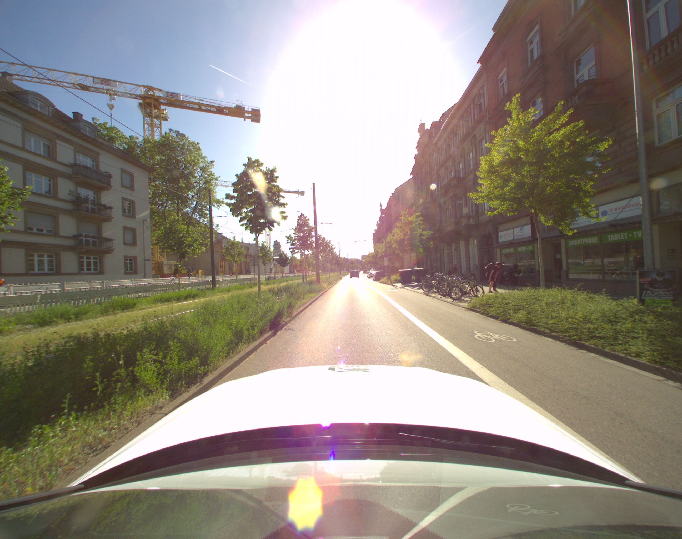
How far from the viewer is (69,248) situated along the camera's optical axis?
879 inches

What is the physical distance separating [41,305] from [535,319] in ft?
61.3

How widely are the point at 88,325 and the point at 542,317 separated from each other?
14207 millimetres

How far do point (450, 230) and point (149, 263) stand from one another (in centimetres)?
3488

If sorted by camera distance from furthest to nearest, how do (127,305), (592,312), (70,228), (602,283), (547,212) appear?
(70,228) → (127,305) → (602,283) → (547,212) → (592,312)

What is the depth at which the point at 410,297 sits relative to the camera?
547 inches

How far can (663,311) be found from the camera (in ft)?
15.6

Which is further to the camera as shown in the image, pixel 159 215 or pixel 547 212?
pixel 159 215

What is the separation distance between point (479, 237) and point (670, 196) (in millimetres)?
12596

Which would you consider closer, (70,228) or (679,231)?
(679,231)

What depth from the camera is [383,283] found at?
100 feet

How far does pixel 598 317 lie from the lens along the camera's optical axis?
16.9ft

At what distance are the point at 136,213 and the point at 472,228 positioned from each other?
3610 cm

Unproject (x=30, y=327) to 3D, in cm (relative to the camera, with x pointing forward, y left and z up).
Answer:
(892, 1103, -206)

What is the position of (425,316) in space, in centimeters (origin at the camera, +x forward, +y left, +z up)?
(837, -262, -156)

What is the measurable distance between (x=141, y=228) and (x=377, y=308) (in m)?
32.9

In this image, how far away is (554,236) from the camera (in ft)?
42.7

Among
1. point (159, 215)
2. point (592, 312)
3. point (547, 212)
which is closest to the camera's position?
point (592, 312)

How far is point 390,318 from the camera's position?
26.9 ft

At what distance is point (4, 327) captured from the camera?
27.8ft

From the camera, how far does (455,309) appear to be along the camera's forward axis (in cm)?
961

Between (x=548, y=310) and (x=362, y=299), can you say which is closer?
(x=548, y=310)

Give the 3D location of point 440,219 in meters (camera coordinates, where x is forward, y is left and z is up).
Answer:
(31.11, -11.59, 5.88)
